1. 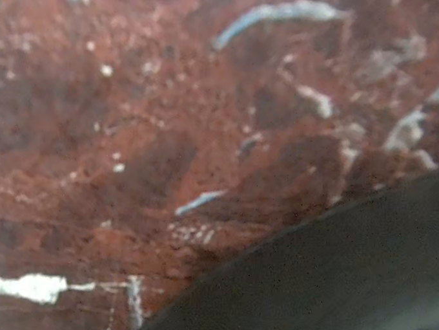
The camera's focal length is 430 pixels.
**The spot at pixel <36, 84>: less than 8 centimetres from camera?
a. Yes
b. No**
a

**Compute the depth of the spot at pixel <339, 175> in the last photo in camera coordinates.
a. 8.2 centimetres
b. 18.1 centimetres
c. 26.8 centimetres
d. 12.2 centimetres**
a

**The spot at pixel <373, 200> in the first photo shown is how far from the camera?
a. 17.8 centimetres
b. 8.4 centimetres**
b

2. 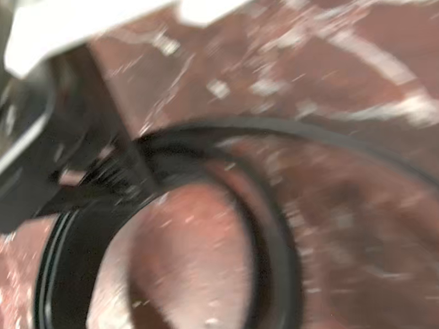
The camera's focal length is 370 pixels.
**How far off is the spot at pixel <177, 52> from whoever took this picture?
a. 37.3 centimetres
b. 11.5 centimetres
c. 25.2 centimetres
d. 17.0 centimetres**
c

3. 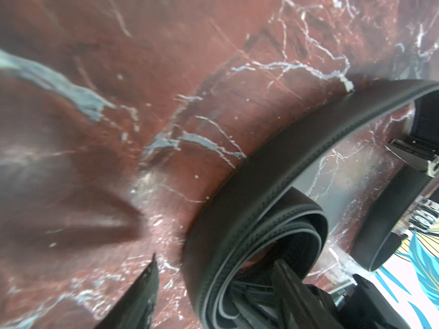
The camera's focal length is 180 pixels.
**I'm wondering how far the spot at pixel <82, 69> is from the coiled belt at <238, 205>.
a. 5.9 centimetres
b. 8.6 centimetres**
b

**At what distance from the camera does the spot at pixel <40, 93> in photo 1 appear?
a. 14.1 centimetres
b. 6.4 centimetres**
b

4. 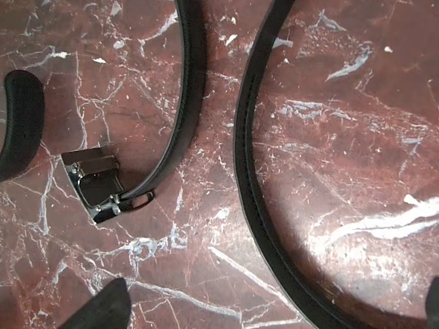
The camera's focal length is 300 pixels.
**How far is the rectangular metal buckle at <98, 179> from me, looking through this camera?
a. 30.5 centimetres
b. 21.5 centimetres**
a

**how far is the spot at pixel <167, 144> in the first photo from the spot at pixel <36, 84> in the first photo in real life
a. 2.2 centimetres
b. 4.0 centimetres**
a

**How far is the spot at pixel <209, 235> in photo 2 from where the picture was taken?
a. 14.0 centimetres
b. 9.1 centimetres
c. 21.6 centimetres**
c

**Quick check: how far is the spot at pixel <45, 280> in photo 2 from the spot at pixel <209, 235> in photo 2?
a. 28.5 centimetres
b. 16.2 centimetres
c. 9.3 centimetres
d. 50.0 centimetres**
c

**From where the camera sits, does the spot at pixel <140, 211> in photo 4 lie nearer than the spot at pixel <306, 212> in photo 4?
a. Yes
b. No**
b

